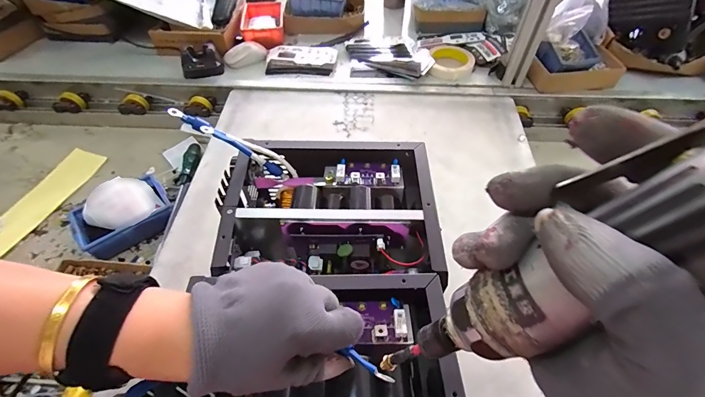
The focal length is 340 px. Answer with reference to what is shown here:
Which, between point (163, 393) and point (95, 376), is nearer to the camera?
point (95, 376)

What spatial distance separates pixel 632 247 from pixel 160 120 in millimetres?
838

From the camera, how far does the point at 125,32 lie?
0.807m

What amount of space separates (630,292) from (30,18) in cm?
113.5

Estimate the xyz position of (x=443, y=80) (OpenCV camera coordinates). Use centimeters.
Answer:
(19.5, -25.3, 73.1)

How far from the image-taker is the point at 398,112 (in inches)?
27.00

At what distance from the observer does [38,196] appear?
0.640m

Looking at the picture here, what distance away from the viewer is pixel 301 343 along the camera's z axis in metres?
0.200

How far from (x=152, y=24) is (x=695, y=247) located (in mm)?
988

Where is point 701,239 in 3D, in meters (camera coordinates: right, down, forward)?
(0.100, 0.012, 0.097)

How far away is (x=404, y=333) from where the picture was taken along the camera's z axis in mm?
301

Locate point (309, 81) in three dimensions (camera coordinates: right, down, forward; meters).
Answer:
(-0.093, -0.254, 0.737)

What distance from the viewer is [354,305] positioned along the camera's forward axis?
1.061ft

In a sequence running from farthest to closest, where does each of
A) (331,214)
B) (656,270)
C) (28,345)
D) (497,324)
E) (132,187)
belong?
(132,187) → (331,214) → (28,345) → (497,324) → (656,270)

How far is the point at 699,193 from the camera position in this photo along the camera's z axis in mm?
98

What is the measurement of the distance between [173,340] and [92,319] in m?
0.048

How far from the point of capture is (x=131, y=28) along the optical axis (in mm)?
798

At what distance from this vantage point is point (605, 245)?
0.338 feet

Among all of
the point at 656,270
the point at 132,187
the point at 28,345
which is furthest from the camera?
the point at 132,187

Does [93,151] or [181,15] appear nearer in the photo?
[93,151]

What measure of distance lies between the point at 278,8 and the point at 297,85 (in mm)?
278

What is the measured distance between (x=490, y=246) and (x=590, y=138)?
0.185 feet

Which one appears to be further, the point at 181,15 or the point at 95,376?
the point at 181,15
